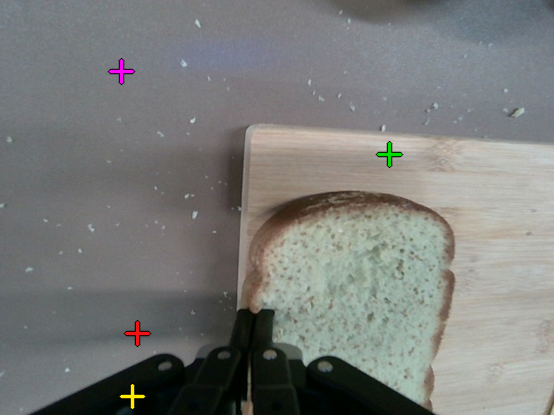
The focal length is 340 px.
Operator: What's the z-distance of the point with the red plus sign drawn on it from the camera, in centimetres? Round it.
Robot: 18
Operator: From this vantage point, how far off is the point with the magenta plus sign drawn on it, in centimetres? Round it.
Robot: 14
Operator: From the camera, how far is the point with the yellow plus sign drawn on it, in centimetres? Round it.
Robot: 10
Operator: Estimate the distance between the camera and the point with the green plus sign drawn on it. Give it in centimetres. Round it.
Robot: 16
